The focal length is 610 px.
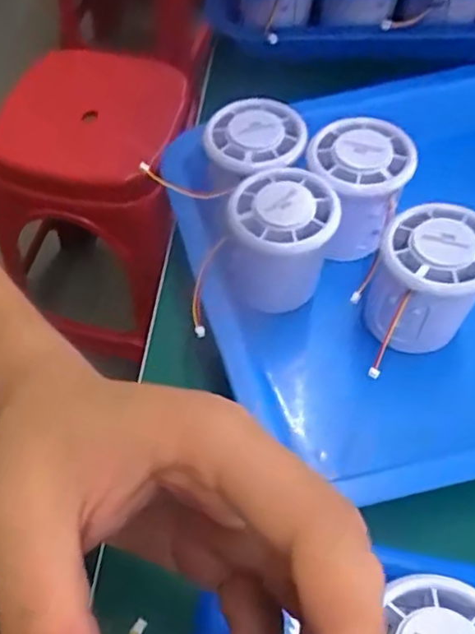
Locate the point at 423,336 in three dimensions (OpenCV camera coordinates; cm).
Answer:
(9.7, 1.4, 34.0)

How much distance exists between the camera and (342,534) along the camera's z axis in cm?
12.8

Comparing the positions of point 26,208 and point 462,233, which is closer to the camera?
point 462,233

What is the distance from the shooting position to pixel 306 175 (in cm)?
34.9

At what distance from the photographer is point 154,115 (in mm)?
989

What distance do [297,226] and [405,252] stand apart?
0.175ft

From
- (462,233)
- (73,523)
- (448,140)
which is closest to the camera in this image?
(73,523)

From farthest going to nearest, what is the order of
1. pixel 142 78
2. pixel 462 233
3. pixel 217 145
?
1. pixel 142 78
2. pixel 217 145
3. pixel 462 233

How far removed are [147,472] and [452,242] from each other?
0.718 ft

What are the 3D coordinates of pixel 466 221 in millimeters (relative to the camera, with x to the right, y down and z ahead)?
(109, -42, 329)

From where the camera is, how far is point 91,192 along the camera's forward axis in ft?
2.900

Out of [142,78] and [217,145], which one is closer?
[217,145]

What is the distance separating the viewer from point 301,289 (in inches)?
13.68

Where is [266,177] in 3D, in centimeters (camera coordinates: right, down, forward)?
(1.3, -7.0, 34.9)

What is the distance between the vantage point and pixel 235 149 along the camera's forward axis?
0.362 meters

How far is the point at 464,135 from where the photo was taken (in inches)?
18.43

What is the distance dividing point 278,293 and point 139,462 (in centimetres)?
21.0

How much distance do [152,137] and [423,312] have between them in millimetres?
755

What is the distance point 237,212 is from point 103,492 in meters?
0.211

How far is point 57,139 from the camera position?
1.052 m

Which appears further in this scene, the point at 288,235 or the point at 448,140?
the point at 448,140

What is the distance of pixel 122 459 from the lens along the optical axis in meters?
0.155
